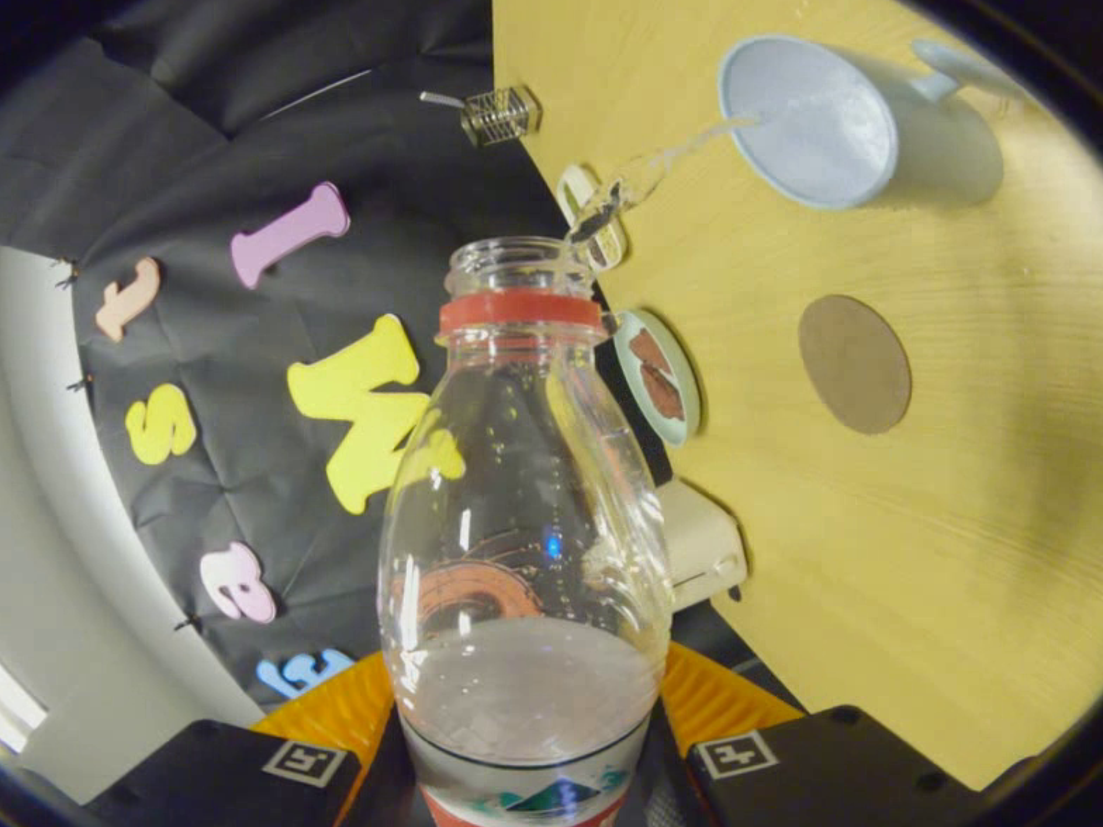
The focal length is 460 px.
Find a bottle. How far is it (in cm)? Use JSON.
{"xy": [521, 550], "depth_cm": 7.3}
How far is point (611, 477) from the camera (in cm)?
7.9
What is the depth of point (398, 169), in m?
0.726
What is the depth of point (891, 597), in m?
0.253
